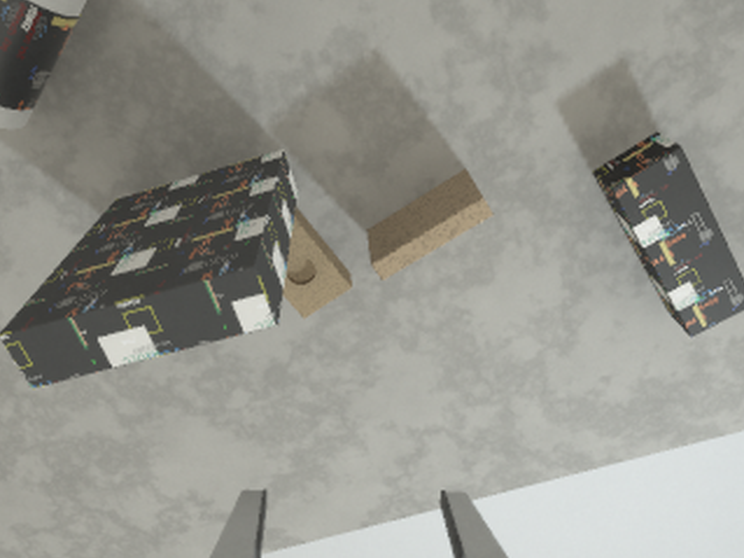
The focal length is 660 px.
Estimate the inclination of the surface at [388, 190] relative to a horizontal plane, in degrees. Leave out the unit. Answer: 0
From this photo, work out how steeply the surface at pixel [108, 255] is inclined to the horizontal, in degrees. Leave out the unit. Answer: 90
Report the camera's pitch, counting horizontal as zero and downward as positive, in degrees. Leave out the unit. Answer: 64
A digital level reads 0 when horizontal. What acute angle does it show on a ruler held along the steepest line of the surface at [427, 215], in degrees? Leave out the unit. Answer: 89
